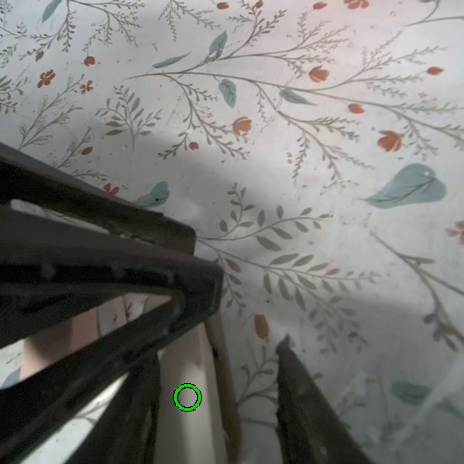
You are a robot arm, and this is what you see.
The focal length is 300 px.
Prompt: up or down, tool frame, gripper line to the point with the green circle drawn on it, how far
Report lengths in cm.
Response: In the end effector frame, the vertical misalignment between the approach axis and the point with the green circle drawn on it is 1.5 cm down.

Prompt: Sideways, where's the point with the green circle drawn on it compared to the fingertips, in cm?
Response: Centering the tool tip on the point with the green circle drawn on it calls for a sideways translation of 1.0 cm to the left.

